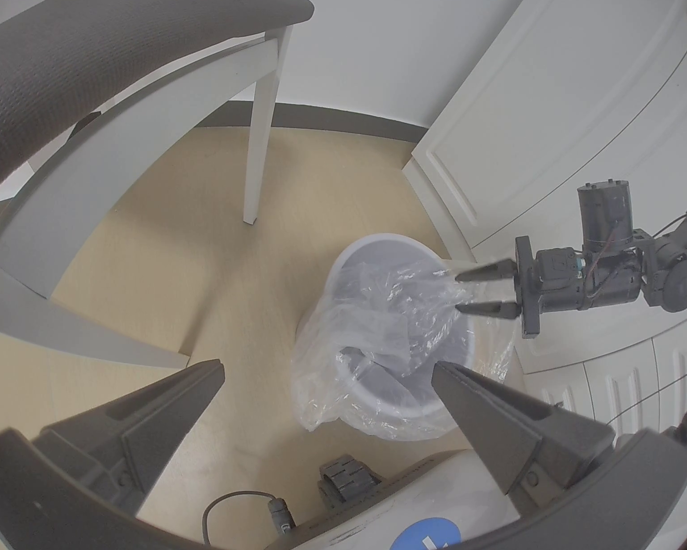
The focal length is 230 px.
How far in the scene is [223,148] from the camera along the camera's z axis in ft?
1.80

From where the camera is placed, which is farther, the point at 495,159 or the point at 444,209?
the point at 444,209

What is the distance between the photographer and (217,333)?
0.39 m

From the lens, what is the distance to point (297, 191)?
59.0 cm

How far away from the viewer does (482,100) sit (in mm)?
472

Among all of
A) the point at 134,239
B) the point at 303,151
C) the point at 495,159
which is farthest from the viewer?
the point at 303,151

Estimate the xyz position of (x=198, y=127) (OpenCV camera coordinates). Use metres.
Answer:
(-0.446, -0.453, 0.543)

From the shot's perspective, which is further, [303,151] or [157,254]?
[303,151]

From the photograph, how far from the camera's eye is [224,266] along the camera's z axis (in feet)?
1.44

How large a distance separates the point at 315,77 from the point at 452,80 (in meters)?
0.56

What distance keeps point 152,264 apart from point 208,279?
0.413 feet

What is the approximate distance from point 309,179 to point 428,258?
444mm

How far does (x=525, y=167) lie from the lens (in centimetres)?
44.3

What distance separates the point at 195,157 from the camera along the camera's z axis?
1.649ft

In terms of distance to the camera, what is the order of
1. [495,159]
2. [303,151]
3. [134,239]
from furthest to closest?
[303,151]
[495,159]
[134,239]

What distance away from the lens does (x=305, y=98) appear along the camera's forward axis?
24.11 inches

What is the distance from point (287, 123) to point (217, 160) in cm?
29.5

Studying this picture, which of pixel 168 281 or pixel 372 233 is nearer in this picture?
pixel 168 281

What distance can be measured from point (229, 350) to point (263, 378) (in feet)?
0.27

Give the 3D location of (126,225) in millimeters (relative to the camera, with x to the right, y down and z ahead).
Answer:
(-476, -99, 372)

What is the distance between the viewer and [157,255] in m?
0.39

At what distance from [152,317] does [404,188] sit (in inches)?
32.53

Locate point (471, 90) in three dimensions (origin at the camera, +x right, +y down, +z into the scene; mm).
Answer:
(375, -507, 483)
